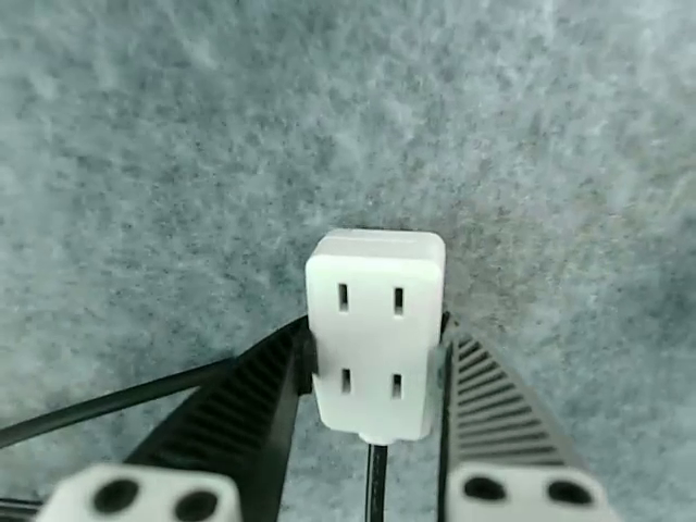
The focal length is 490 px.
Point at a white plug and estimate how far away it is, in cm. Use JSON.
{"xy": [375, 282], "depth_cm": 10.6}
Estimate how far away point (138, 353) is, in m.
0.132
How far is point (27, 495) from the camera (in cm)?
16.1
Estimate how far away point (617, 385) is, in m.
0.146
